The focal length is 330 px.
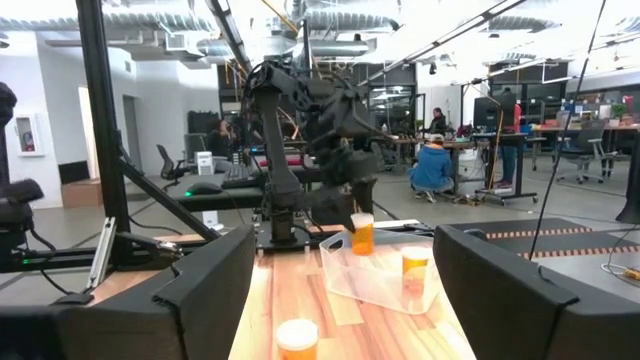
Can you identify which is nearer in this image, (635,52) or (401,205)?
(401,205)

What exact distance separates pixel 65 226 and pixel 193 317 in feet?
14.978

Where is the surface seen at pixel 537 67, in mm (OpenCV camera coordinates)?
(3508, -1826, 5136)

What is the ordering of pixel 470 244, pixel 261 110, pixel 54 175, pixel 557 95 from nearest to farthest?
1. pixel 470 244
2. pixel 261 110
3. pixel 54 175
4. pixel 557 95

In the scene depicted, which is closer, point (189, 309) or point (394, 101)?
point (189, 309)

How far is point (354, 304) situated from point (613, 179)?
6.448m

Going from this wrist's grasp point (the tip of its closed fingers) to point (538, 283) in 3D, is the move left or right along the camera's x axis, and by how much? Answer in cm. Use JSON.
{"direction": "right", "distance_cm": 3.5}

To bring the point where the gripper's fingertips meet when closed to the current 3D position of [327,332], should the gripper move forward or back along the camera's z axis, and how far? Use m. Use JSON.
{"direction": "forward", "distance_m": 0.348}

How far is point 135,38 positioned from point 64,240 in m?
2.766

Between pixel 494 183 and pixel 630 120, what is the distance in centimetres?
235.3

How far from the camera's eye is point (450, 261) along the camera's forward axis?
0.314ft

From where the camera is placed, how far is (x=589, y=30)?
15.722ft

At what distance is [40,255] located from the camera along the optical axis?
2.333ft

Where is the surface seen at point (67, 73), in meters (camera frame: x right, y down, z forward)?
(-3.581, -1.538, 4.564)

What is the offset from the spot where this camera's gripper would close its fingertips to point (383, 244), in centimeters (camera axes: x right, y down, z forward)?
(14.3, 13.1, 65.7)

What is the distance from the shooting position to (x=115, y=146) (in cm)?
67.6

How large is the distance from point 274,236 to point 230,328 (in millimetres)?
695

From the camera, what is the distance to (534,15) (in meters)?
4.326

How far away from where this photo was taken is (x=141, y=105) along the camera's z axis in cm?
517.1

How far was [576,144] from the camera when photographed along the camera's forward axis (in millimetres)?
4946

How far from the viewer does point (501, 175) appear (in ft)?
14.143

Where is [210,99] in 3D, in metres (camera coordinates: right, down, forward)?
(-1.721, -1.302, 5.134)

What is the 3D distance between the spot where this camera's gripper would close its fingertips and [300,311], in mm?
444

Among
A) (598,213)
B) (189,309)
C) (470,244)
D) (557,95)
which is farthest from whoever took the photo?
(557,95)

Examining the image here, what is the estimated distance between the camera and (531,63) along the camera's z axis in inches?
197.01

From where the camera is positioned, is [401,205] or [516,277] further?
[401,205]

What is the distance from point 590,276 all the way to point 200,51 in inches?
199.94
